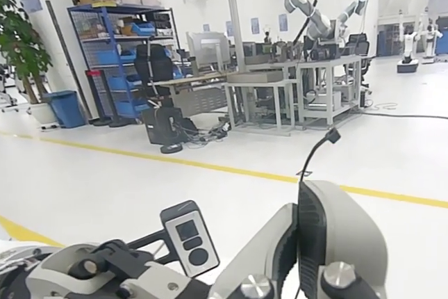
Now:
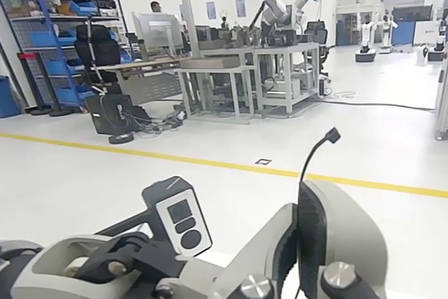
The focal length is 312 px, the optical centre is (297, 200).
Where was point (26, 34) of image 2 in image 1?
[93, 53]
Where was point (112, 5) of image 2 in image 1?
[167, 25]
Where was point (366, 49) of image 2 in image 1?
[408, 60]
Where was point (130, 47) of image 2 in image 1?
[182, 63]
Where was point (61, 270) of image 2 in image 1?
moved
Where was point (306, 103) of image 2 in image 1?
[347, 115]
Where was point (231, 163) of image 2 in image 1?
[273, 174]
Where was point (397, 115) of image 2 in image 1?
[441, 127]
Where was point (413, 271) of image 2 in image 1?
out of view
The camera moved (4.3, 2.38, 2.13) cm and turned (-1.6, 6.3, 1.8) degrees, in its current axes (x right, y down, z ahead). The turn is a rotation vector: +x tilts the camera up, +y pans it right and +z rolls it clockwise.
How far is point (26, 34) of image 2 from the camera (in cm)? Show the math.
In image 1: (93, 53)
Lens distortion: small
Without the rotation = (93, 53) rotated by (1.6, -6.3, -1.8) degrees = (31, 37)
Disparity in x = 31 − 26 = 5 px, too small to triangulate
Estimated depth ≈ 403.0 cm
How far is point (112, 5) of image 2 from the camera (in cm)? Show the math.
In image 1: (167, 25)
Lens distortion: small
Without the rotation = (167, 25) rotated by (1.6, -6.3, -1.8) degrees = (116, 8)
Disparity in x = 116 − 112 = 4 px, too small to triangulate
Estimated depth ≈ 450.4 cm
